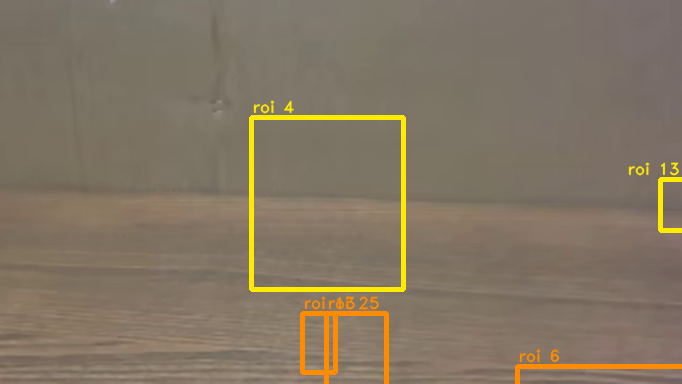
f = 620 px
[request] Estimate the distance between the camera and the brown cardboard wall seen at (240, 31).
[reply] 0.590 metres
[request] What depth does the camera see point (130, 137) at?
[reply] 0.621 metres
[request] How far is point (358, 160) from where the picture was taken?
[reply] 0.639 metres
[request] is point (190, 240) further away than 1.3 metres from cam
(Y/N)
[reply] N
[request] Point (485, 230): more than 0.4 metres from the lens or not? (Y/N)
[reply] Y
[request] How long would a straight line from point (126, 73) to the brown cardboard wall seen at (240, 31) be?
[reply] 0.123 metres
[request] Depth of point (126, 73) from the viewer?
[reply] 0.598 metres
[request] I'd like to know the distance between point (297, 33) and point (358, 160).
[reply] 0.140 metres
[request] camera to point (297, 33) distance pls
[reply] 0.594 metres
